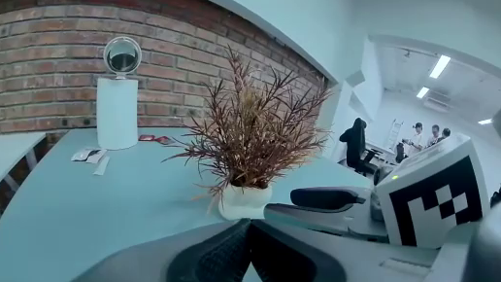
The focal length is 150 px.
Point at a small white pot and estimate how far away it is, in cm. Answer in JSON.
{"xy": [238, 202], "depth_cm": 23.5}
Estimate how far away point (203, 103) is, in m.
0.744
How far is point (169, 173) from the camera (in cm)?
33.5
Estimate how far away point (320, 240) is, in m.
0.069
